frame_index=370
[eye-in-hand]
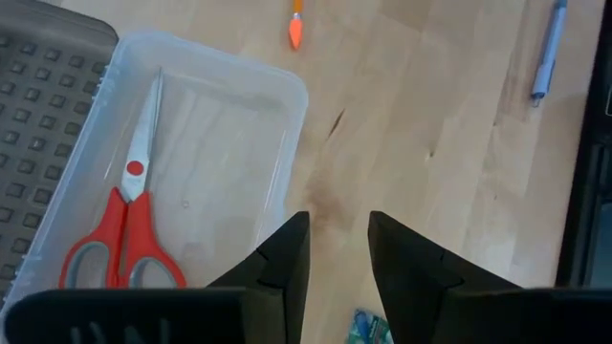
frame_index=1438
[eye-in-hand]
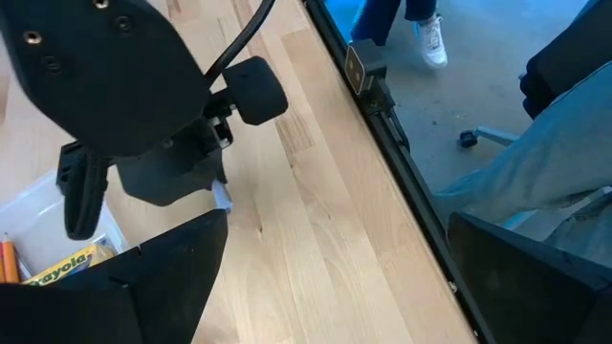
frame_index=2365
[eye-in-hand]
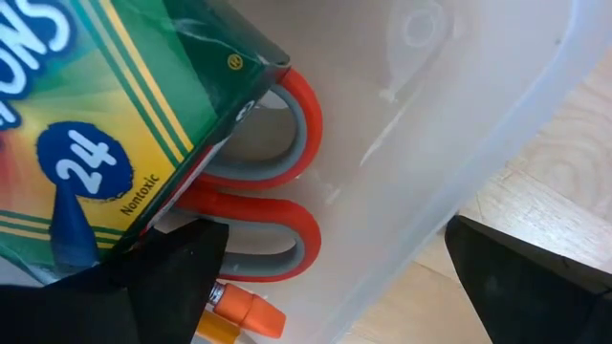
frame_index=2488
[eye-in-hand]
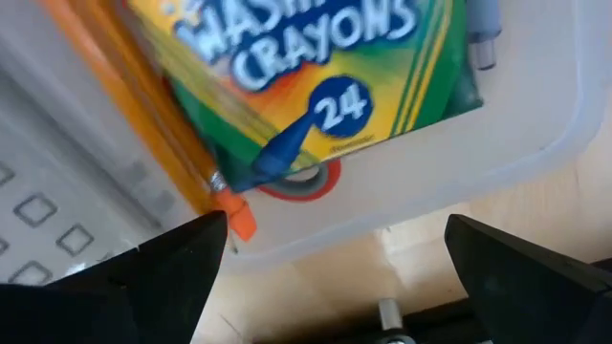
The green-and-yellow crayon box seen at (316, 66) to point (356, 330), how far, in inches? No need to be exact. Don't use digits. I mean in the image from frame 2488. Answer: Seven inches
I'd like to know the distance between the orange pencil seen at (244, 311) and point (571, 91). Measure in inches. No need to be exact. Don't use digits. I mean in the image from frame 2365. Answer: Five inches
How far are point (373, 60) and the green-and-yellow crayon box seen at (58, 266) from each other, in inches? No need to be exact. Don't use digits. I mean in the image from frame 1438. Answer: Fourteen inches
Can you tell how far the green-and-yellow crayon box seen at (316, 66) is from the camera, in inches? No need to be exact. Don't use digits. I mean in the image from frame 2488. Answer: Three inches
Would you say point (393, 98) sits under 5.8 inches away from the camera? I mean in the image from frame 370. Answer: No
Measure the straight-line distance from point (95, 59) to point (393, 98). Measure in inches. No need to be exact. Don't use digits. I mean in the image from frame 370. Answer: Ten inches
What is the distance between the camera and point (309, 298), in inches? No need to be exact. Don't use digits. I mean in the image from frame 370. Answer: Nine inches
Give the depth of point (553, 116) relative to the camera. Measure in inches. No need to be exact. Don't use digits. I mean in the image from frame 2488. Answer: Five inches
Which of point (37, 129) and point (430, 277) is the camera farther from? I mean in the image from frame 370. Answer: Point (37, 129)
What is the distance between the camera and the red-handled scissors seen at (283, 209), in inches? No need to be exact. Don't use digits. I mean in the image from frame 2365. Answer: Four inches
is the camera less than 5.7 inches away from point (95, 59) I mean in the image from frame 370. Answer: No
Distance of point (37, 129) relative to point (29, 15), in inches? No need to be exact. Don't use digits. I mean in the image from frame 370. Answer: Three inches
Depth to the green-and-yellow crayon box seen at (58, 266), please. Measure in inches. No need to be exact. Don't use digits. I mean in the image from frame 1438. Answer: Eleven inches
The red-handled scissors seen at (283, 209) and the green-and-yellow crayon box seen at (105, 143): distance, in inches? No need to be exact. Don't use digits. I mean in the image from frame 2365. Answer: Two inches
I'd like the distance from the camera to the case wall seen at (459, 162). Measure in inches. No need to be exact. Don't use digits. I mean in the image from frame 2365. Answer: Four inches
